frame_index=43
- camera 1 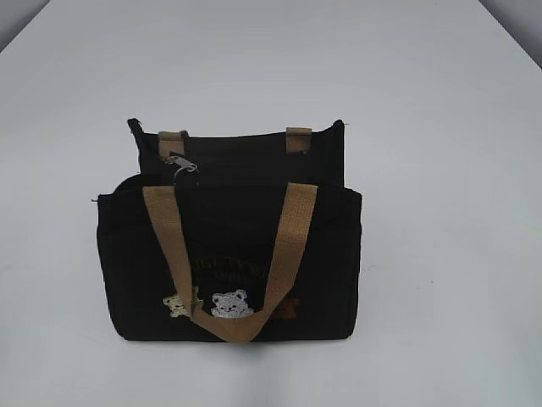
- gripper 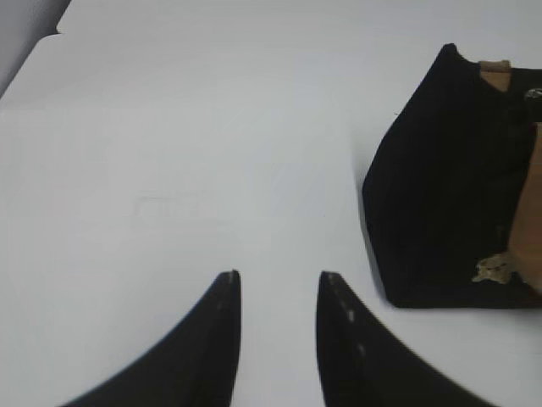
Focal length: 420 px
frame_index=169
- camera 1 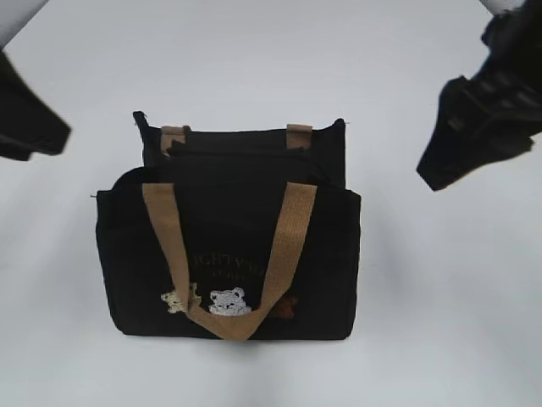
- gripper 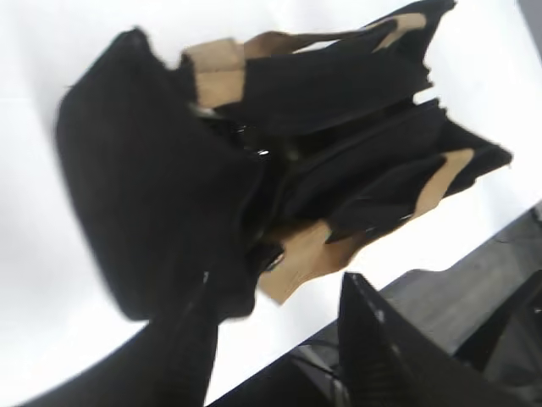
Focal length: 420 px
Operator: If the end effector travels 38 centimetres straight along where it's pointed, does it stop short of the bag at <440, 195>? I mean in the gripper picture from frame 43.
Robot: No.
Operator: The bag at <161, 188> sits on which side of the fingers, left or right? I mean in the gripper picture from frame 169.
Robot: Left.
